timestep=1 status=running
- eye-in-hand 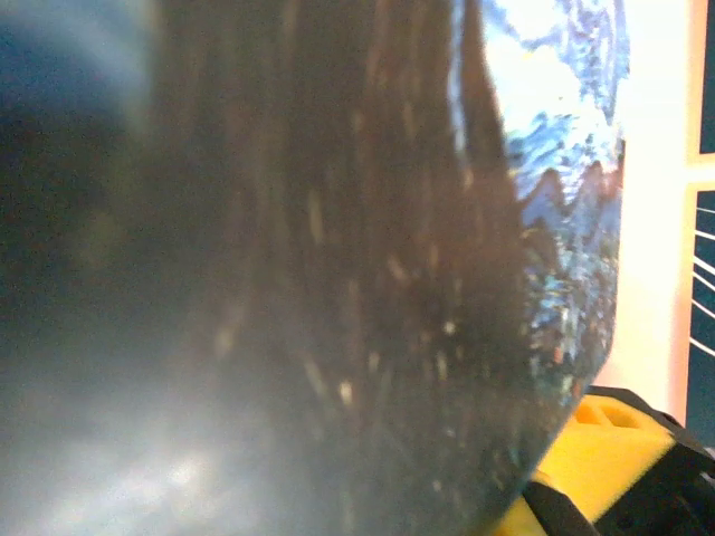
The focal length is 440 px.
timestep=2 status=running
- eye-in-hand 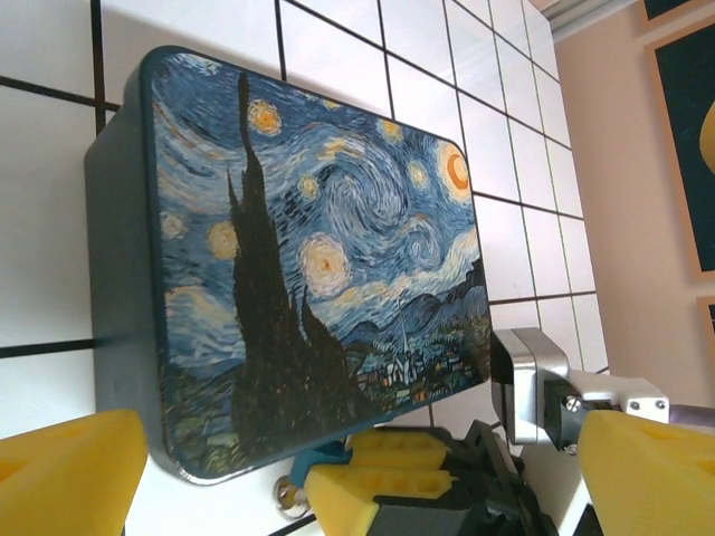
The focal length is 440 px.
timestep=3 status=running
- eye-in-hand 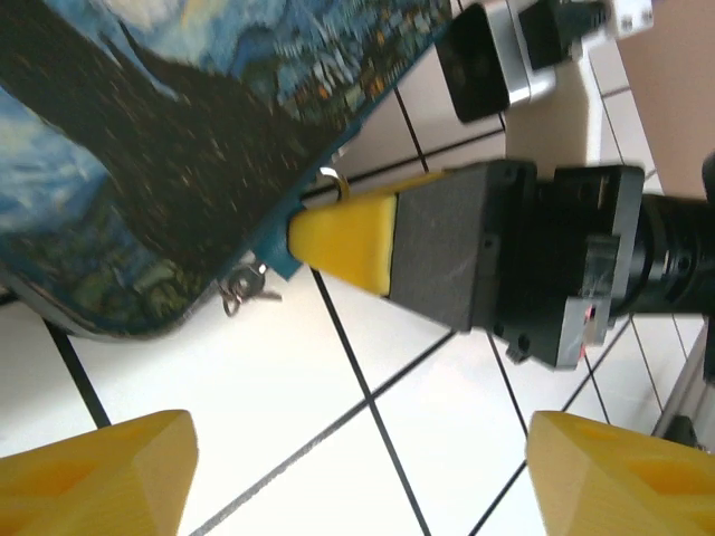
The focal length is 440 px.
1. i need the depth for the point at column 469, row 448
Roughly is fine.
247 millimetres.
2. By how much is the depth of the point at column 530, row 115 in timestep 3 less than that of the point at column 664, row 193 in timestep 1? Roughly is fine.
339 millimetres.
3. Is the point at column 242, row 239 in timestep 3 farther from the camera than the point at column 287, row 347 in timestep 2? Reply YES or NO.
NO.
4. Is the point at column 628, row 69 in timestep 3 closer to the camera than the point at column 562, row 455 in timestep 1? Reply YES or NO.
NO.
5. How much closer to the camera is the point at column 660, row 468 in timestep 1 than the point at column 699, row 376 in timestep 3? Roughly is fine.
360 millimetres.
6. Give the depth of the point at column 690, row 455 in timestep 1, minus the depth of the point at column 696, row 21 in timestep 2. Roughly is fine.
-435 millimetres.
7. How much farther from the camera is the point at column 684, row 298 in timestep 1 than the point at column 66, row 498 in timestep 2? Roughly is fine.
449 millimetres.
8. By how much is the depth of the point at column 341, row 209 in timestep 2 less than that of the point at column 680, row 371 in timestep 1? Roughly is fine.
360 millimetres.
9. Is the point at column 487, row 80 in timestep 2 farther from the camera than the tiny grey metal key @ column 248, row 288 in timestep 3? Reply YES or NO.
YES.
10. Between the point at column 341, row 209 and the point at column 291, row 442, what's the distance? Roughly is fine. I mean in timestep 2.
85 millimetres.
